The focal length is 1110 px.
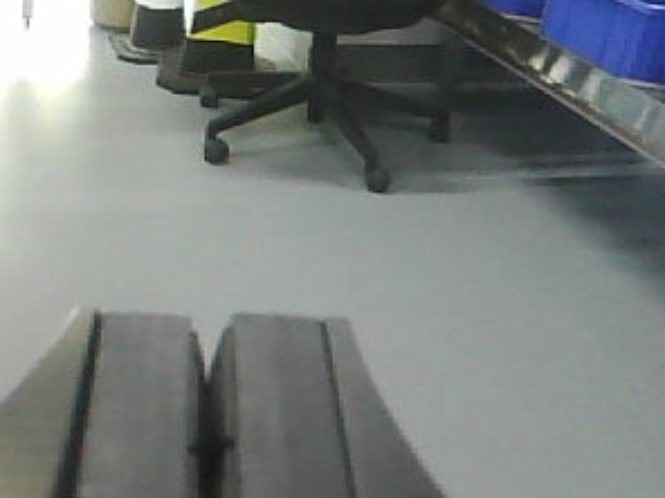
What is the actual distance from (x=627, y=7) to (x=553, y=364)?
2.327 feet

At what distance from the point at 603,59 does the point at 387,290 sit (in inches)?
24.55

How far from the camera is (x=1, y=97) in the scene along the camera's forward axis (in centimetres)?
271.6

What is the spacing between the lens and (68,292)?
6.200 feet

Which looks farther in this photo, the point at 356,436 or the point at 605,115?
the point at 605,115

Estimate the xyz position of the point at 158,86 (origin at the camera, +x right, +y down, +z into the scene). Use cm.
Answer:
(-46.0, -43.5, 290.1)

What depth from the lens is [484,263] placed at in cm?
217.1

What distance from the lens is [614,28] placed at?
2.159 metres

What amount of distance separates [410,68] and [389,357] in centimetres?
148.2

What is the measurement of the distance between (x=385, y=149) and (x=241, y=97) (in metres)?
0.427

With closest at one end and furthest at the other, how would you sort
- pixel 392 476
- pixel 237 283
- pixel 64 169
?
pixel 392 476
pixel 237 283
pixel 64 169

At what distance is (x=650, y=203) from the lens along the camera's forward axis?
2518 millimetres

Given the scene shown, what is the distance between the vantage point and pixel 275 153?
8.386 ft

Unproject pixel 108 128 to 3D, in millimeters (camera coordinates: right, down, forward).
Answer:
(-531, -287, 2598)

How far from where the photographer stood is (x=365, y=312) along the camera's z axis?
6.384ft

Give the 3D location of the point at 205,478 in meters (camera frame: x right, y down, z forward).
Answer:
(-0.011, 0.019, 0.093)

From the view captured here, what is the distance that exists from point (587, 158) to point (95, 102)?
3.958 ft

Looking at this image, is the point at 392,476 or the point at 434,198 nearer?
the point at 392,476

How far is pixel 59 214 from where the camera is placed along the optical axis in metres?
2.158

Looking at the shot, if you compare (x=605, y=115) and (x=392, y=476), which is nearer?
(x=392, y=476)

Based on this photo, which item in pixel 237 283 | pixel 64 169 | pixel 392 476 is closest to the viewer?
pixel 392 476

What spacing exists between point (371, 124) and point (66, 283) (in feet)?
3.654

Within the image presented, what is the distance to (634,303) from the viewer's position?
2.098m
